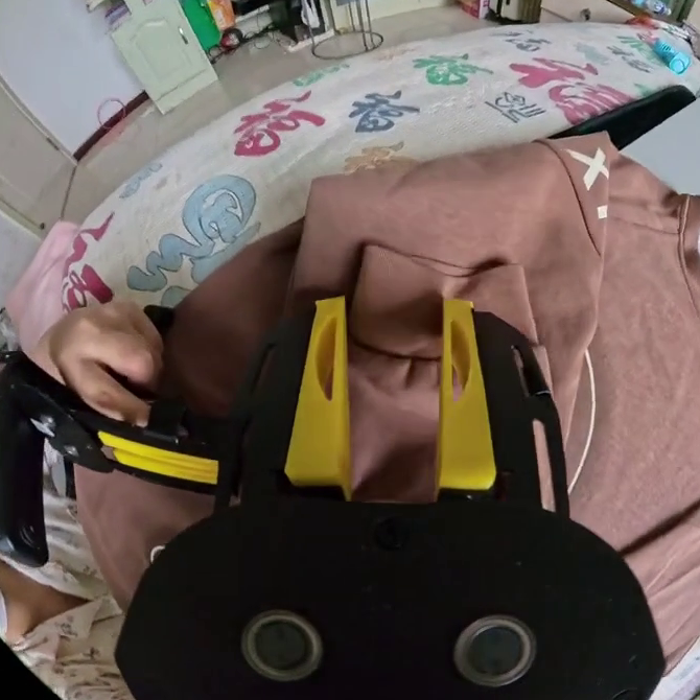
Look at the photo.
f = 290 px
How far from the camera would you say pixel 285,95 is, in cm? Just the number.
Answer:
33
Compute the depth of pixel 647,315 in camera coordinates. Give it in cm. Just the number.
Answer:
15
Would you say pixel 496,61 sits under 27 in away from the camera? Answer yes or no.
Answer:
Yes
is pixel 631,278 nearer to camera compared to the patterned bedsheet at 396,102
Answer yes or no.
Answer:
Yes
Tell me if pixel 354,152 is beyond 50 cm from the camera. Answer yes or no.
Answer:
No
